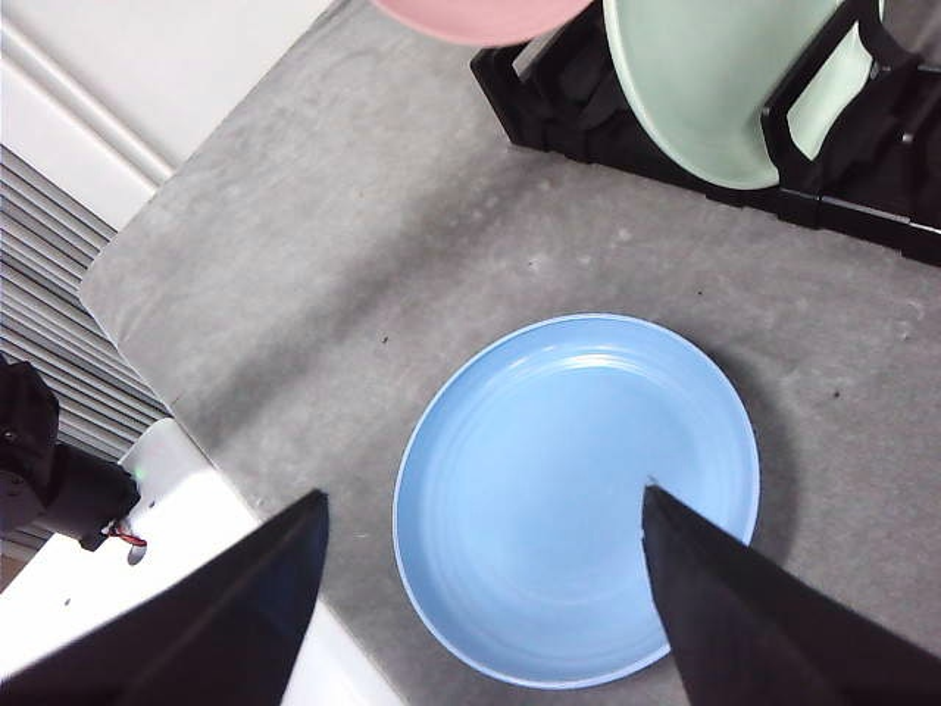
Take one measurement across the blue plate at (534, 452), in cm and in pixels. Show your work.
Physical size ≈ 19.7 cm
Edges: (456, 655), (685, 340)
Size in pixels = √((685 - 456)² + (655 - 340)²) = 389 px
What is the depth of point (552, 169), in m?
0.51
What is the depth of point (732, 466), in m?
0.31
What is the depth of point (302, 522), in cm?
10.7
